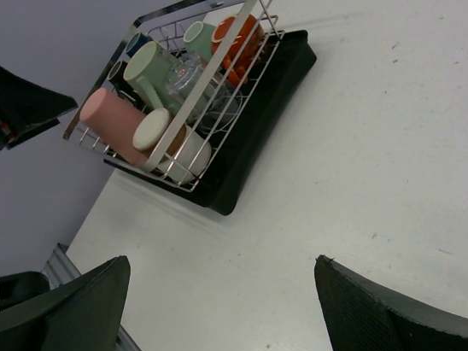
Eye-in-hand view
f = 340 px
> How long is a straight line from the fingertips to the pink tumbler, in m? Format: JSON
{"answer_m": 0.399}
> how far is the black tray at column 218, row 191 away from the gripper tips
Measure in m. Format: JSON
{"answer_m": 0.304}
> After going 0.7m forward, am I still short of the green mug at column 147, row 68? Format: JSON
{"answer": false}
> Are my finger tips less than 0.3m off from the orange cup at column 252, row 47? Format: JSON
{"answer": false}
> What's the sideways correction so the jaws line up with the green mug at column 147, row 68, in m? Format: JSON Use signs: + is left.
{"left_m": 0.108}
